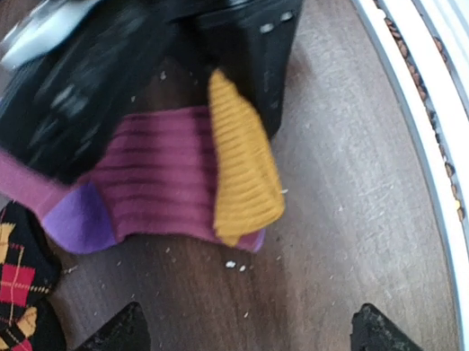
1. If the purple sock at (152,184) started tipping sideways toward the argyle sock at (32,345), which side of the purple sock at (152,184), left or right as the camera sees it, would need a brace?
left
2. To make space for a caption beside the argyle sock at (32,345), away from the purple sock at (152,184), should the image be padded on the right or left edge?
left
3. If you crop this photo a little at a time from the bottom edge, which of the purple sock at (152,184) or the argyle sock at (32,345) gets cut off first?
the argyle sock
